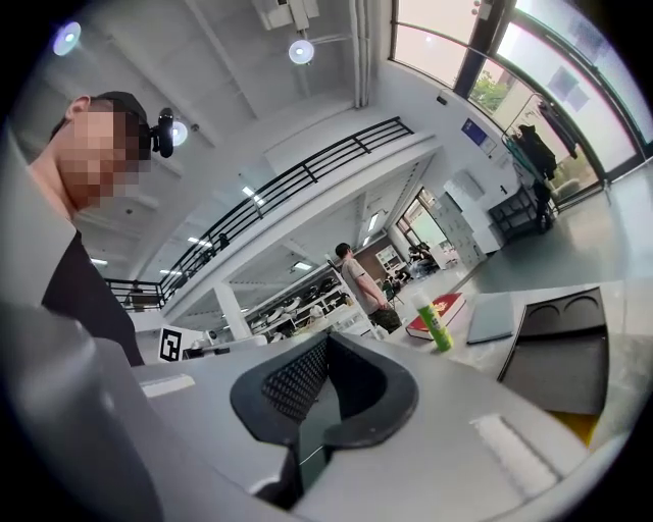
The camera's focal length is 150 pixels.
Operator: Roughly how far is the surface at (333,175) from the surface at (248,264) in the actual scene? Reply in plain English.
Robot: The distance of the surface at (333,175) from the surface at (248,264) is about 216 cm.
Operator: The surface at (307,187) and the surface at (450,284): distance? Reply in plain English.
Robot: Straight-line distance, the surface at (307,187) to the surface at (450,284): 368 cm.
Operator: The surface at (307,187) is how far from the camera? Reply in plain English.
Robot: The range from the camera to the surface at (307,187) is 284 cm.
Operator: In this picture, how far from the camera is the surface at (450,284)? Reply in plain English.
Robot: The camera is separated from the surface at (450,284) by 285 cm.
Operator: Is the camera more than 100 cm away from the surface at (403,150)? Reply YES or NO.
Robot: YES
